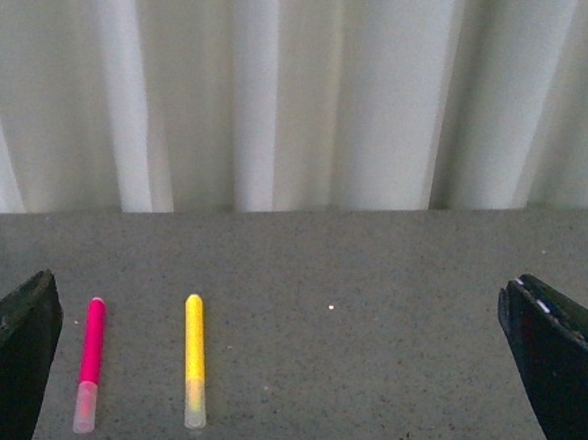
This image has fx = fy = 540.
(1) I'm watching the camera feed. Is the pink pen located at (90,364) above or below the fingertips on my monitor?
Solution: below
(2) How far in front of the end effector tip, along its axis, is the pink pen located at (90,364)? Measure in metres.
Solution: around 0.220 metres
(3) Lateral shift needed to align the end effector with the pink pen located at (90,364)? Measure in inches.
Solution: 4.7 inches left
